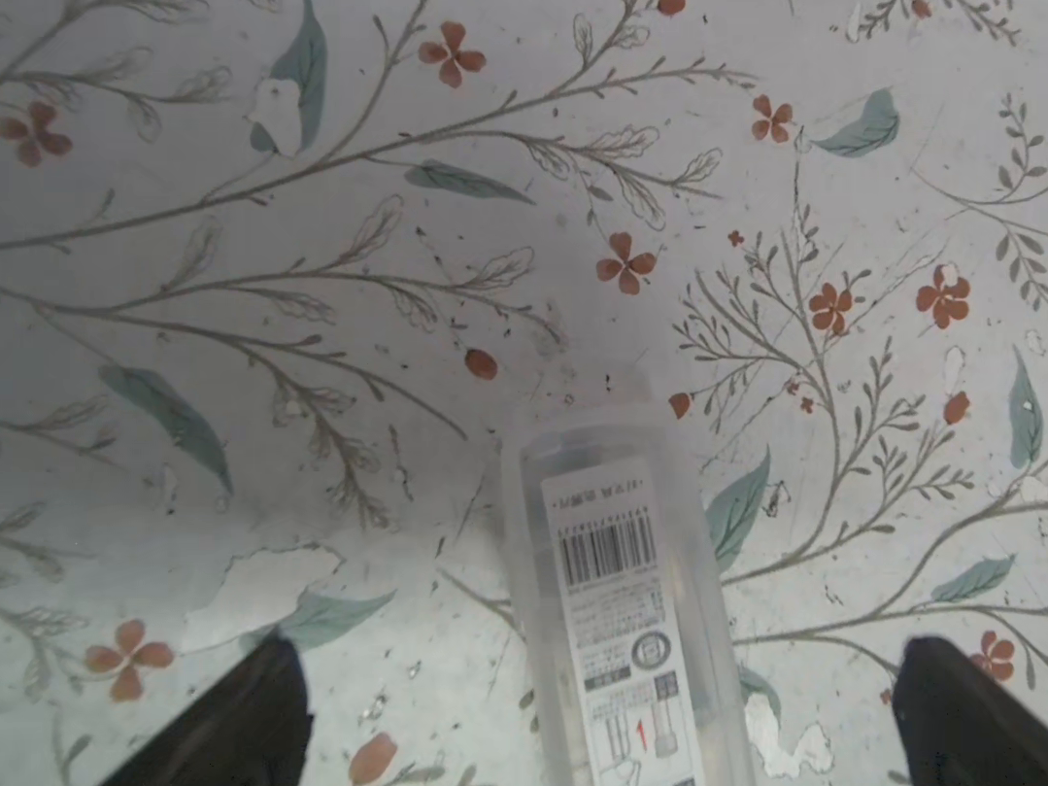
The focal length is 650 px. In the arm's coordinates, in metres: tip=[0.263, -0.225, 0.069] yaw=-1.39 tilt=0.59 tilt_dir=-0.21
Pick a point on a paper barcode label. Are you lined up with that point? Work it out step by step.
Paper barcode label: pixel (603, 549)
Spot straight below the gripper: (569, 570)
Error right in the image ≈ 0.008 m
Error up in the image ≈ 0.003 m
Image right, in the arm's axes = (cos(yaw), sin(yaw)) = (cos(-1.39), sin(-1.39)) = (0.180, -0.984)
Image up, in the arm's axes = (-sin(yaw), cos(yaw)) = (0.984, 0.180)
Move = error right × image right + error up × image up = 0.008 × (0.180, -0.984) + 0.003 × (0.984, 0.180) = (0.004, -0.007) m
Target = tip + move = (0.263, -0.225) + (0.004, -0.007) = (0.267, -0.232) m
Distance to move = √(0.004² + (-0.007)²) = 0.008 m
Lined up (within 0.02 m)? 0.008 < 0.02, so yes
